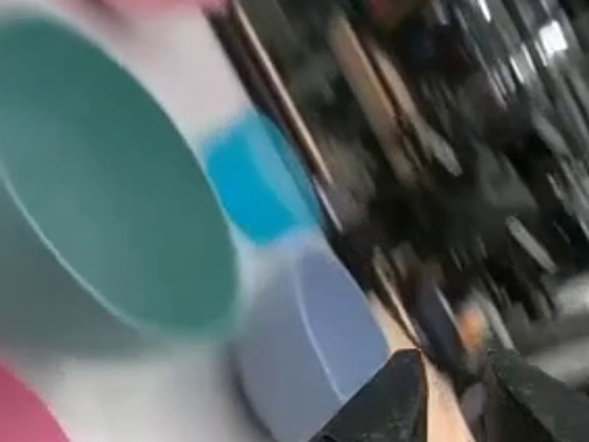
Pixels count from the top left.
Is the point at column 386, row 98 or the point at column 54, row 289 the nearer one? The point at column 54, row 289.
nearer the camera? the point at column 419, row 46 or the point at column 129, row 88 The point at column 129, row 88.
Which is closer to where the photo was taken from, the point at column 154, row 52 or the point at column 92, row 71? The point at column 92, row 71.
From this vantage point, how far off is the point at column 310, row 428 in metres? Approx. 0.397 metres.
